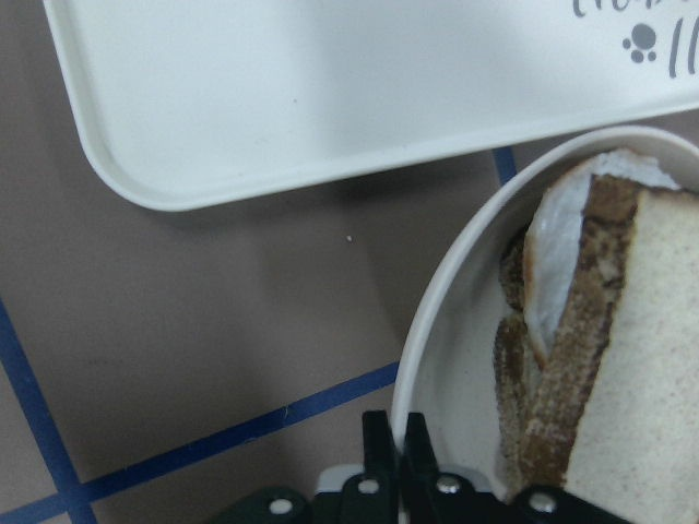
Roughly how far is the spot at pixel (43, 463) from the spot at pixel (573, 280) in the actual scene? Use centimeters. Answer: about 22.9 centimeters
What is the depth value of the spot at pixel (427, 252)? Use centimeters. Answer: about 25.0 centimeters
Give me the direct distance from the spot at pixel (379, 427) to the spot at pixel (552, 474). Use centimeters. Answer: about 4.8 centimeters
